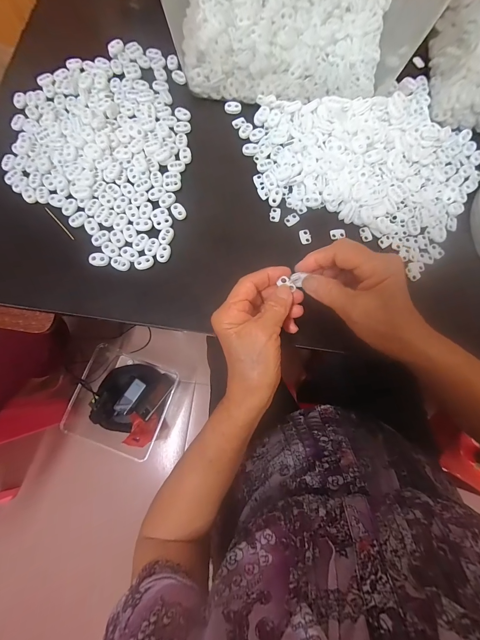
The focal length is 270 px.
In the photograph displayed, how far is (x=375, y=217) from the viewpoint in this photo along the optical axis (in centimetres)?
32.7

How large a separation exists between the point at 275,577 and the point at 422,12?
0.665m

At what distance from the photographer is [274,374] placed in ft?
0.739

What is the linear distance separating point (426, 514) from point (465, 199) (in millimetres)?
361

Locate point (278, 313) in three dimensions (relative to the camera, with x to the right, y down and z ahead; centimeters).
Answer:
(3.4, -0.6, 23.4)

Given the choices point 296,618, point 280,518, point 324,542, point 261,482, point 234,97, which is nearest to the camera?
point 296,618

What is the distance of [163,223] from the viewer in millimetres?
329

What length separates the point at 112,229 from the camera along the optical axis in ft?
1.073

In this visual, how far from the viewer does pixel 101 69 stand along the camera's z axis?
1.226ft

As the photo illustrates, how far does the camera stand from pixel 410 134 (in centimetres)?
34.8

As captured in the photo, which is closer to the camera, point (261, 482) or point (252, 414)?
point (252, 414)

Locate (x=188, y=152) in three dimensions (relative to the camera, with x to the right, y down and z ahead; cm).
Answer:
(-6.7, -21.7, 34.9)

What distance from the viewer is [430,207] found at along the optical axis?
0.335 metres

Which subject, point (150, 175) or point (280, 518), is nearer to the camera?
point (280, 518)

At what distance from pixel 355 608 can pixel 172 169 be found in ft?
1.465

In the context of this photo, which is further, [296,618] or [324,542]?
[324,542]

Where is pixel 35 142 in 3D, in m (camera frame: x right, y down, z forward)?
(-0.264, -0.228, 0.347)

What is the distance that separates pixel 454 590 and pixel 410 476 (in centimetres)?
14.5

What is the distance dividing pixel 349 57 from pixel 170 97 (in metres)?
0.256

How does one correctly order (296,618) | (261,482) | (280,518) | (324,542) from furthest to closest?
(261,482), (280,518), (324,542), (296,618)

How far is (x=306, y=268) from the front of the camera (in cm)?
25.5

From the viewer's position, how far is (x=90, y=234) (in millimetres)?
323

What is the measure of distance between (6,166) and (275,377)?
1.394 ft
